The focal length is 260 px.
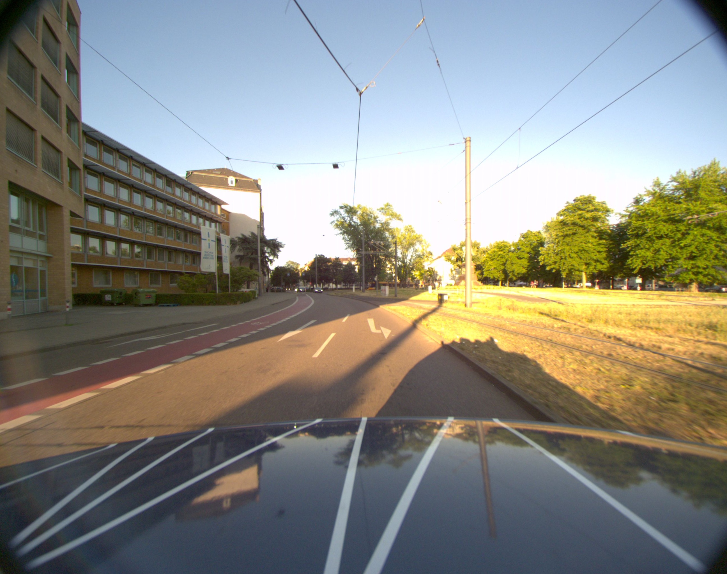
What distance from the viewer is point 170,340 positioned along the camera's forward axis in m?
9.09

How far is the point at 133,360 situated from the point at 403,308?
1391 centimetres

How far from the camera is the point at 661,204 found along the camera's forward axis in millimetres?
32866

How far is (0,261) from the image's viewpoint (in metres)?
11.9

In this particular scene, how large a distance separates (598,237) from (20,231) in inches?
2562

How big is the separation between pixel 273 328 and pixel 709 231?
160 feet

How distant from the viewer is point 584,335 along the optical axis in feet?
26.5

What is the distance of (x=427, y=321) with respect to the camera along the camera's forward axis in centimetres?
1114

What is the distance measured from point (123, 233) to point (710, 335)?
137 feet

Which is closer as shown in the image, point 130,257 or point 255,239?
point 130,257

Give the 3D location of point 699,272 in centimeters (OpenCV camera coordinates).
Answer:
(4196, -212, 3197)

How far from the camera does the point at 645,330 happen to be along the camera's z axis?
8483 mm

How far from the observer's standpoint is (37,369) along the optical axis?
19.7 ft

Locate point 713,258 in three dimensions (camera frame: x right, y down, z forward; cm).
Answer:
(4261, -387, 3121)

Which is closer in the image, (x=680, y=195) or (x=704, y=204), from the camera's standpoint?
(x=704, y=204)

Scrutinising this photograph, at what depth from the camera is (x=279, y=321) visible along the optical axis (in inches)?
523

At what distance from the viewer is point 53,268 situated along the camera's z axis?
16.2 metres

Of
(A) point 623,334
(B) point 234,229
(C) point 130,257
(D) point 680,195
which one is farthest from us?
(B) point 234,229

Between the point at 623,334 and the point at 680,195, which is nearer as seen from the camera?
the point at 623,334

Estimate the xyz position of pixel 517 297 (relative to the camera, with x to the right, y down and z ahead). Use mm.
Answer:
(15775, 758, 26398)

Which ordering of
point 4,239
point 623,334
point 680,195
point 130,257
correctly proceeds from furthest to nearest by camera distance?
point 680,195
point 130,257
point 4,239
point 623,334

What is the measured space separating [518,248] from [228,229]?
70506 mm

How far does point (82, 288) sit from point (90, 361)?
2544 centimetres
